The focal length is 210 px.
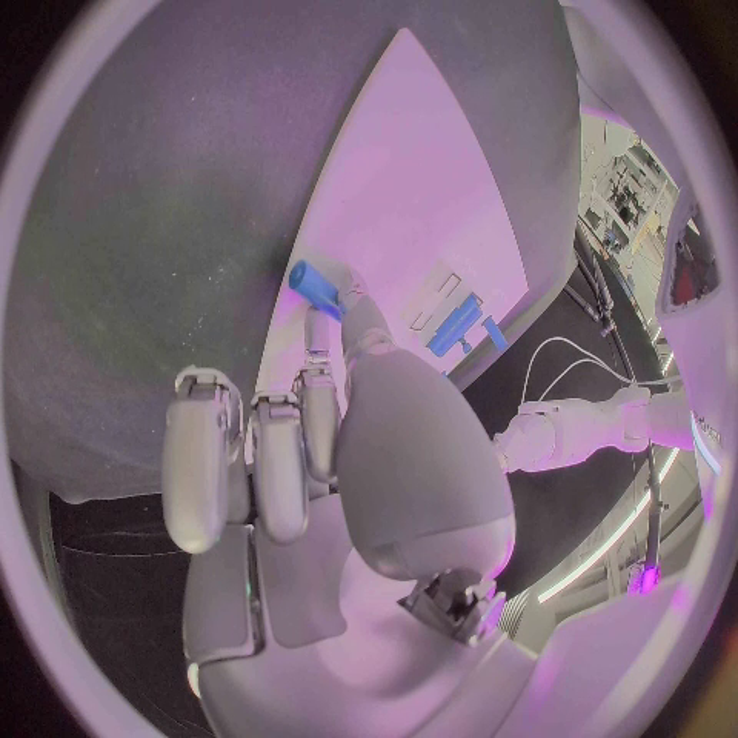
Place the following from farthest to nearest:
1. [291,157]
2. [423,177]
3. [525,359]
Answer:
[525,359]
[423,177]
[291,157]

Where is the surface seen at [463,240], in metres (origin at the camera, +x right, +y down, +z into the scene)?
(0.081, -0.082, 0.144)

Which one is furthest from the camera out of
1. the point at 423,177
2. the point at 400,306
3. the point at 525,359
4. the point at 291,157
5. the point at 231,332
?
the point at 525,359

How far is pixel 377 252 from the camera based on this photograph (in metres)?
0.12

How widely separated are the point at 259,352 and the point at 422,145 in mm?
149

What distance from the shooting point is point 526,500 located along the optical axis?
29.62 inches

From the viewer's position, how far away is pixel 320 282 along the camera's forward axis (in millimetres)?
109

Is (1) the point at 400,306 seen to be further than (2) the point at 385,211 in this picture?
Yes

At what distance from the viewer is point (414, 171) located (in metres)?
0.09

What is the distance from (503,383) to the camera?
698 millimetres

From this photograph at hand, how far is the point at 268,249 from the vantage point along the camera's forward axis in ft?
0.31

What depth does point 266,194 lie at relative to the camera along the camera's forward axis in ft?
0.25

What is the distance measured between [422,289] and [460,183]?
76 millimetres

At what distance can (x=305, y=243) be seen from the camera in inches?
3.84

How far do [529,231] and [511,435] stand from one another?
27.8 centimetres

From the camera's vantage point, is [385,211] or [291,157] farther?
[385,211]

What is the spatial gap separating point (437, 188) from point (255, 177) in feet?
0.33

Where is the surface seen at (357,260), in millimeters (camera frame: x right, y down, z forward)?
(-3, -52, 120)

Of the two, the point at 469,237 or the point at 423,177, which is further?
the point at 469,237

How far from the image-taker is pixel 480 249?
16.1cm

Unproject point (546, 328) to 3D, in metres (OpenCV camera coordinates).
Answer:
(0.656, -0.114, 0.564)

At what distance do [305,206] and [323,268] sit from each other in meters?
0.03

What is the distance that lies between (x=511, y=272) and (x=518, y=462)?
0.872ft
